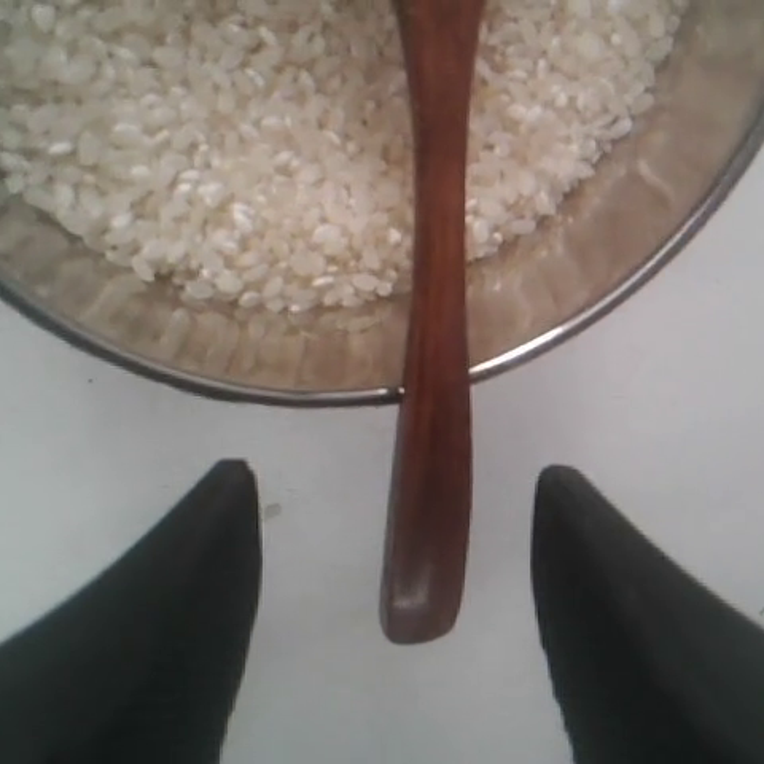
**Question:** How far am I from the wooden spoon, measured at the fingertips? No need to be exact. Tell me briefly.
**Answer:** About 2 cm from the wooden spoon.

